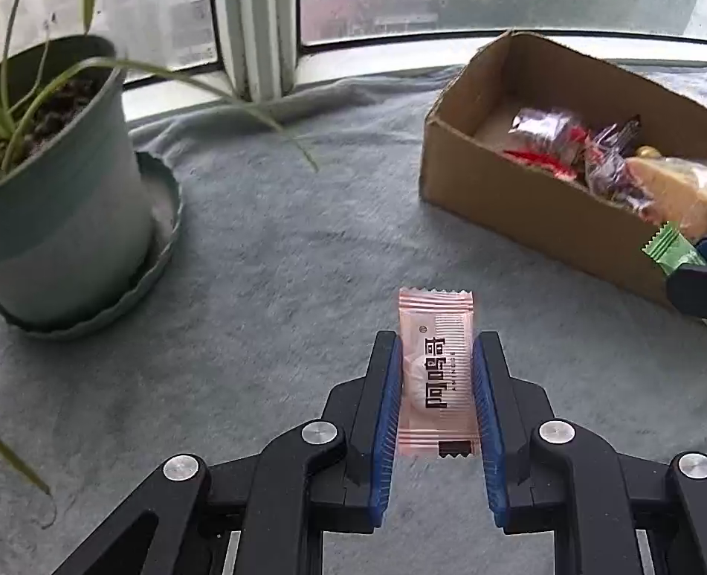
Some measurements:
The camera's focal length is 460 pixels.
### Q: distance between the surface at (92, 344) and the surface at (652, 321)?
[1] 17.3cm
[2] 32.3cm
[2] 32.3cm

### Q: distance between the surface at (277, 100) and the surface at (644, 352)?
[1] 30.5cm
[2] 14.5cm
[1] 30.5cm

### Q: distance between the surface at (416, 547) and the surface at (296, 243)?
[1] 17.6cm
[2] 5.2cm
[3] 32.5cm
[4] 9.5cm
[1] 17.6cm

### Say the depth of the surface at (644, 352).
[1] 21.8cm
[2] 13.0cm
[1] 21.8cm

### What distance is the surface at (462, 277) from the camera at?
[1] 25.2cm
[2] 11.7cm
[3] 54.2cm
[1] 25.2cm

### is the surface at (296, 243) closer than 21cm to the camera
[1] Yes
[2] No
[2] No

